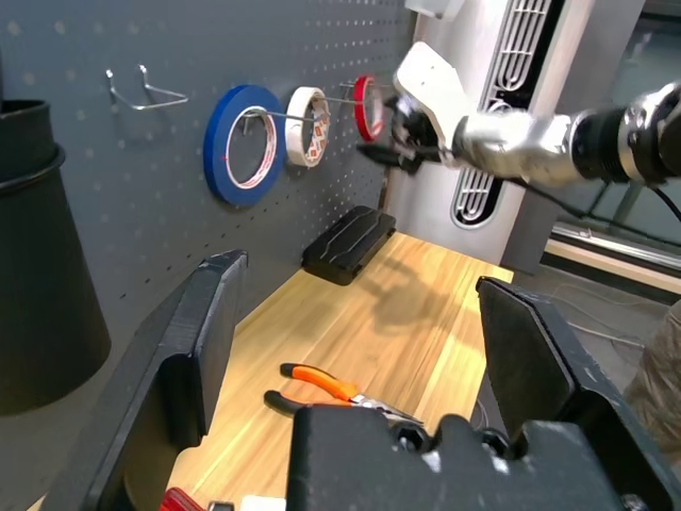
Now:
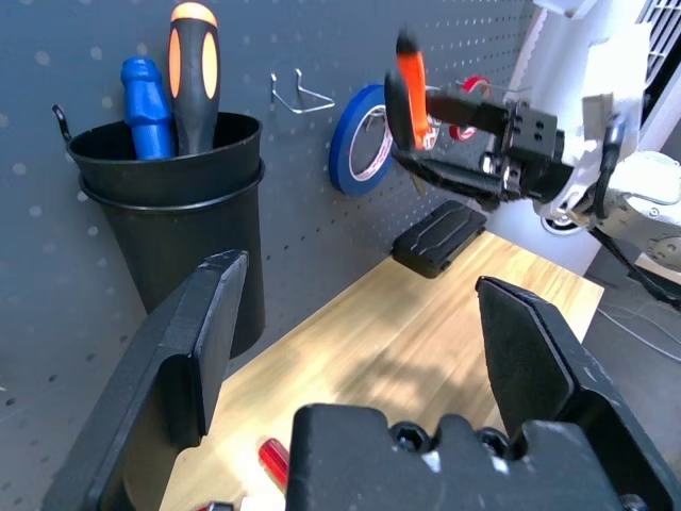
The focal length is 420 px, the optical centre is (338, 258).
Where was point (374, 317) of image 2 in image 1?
[287, 333]
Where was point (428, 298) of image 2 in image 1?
[343, 306]
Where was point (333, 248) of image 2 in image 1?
hidden
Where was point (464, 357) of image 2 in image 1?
[384, 360]
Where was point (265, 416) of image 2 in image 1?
hidden
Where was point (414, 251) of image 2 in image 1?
[324, 260]
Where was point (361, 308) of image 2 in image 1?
[273, 326]
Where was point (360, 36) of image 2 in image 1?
[216, 33]
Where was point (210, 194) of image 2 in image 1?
out of view
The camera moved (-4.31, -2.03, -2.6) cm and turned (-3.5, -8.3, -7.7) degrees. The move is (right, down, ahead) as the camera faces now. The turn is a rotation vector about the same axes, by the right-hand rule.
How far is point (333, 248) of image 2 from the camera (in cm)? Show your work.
In image 1: hidden, so can't triangulate
Depth by eye: about 48.0 cm
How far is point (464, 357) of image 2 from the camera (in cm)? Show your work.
In image 1: (384, 360)
Lens distortion: small
Without the rotation = (384, 360) rotated by (3.5, 8.3, 7.7) degrees = (433, 345)
Parallax in x = 433 - 464 = -31 px
Pixels from centre = 433 - 338 = 95 px
Depth = (focal length * move right - pixels from centre * move ahead) / parallax = (420 * (-4.31) - 95 * (-2.6)) / (-31) = (-1810.2 - (-247)) / (-31) = -1563.2 / (-31) = 50.4 cm
